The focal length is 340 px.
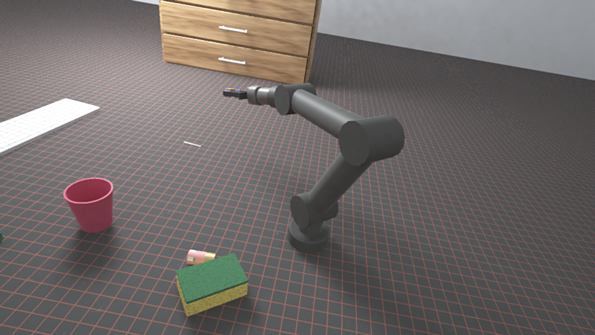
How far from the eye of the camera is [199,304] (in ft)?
1.788

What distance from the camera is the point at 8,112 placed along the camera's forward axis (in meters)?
1.014

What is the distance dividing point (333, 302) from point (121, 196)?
0.527m

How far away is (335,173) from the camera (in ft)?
1.859

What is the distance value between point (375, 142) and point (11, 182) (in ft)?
2.662

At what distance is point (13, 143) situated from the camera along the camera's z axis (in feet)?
2.825

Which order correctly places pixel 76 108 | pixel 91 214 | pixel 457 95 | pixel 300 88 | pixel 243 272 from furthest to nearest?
1. pixel 457 95
2. pixel 76 108
3. pixel 300 88
4. pixel 91 214
5. pixel 243 272

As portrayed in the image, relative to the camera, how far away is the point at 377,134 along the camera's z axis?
1.571 feet

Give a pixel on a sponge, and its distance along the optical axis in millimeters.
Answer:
(211,284), 562 millimeters

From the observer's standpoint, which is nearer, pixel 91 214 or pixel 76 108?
pixel 91 214

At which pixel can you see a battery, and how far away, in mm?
[199,256], 625 mm

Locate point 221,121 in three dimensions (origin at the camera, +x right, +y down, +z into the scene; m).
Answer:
(-0.263, -0.157, 1.161)

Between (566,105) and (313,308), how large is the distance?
2.165 meters

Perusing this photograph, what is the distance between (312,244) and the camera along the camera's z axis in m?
0.686

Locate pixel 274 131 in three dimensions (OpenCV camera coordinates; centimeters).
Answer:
(-7.9, -12.5, 115.8)

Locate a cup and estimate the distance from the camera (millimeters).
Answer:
[93,211], 635 millimeters

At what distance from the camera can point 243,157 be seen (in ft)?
3.240

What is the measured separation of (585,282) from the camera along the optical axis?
74.5 cm

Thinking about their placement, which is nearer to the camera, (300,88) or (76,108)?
(300,88)

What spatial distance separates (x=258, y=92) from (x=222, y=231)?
0.347 metres
